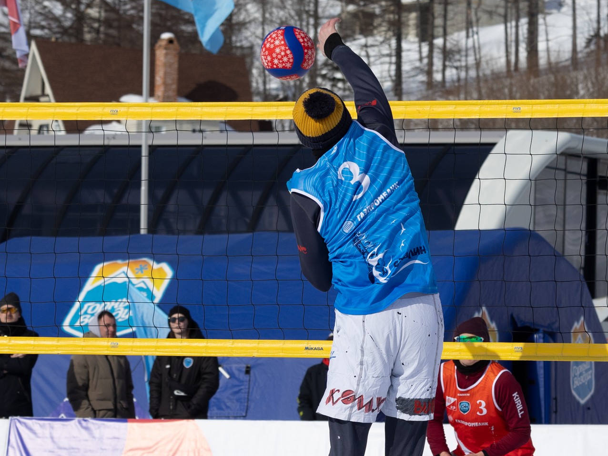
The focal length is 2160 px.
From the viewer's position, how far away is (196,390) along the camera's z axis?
18.7 m

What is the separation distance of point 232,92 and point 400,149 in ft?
196

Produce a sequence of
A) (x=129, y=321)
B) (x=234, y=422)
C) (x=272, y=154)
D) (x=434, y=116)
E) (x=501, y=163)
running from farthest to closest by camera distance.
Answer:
(x=272, y=154), (x=501, y=163), (x=129, y=321), (x=234, y=422), (x=434, y=116)

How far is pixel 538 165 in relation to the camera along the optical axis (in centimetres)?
2897

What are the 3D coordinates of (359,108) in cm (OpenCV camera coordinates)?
(20, -44, 793)

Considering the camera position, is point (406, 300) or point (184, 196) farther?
point (184, 196)

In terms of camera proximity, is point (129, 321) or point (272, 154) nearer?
point (129, 321)

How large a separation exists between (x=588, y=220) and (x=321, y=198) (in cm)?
2735

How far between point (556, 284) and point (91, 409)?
458cm

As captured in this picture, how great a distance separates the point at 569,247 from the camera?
33.4m

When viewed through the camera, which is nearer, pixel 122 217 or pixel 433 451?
pixel 433 451

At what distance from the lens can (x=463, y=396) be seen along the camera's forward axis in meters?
11.8

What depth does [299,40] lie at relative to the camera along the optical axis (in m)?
8.42

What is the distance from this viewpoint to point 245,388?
833 inches

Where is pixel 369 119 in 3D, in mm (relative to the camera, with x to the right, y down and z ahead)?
(239, -392, 7841)

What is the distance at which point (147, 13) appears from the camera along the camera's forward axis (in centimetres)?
3431

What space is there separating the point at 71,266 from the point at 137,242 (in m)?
1.07

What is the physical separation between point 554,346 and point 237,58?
59.3 m

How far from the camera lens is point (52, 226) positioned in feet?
115

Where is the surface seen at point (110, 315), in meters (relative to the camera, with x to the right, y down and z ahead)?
(-1.71, 0.77, 19.07)

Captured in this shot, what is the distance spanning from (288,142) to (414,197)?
1141 inches

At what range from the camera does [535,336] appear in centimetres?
2029

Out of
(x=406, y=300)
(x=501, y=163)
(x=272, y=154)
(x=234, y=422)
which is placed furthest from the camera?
(x=272, y=154)
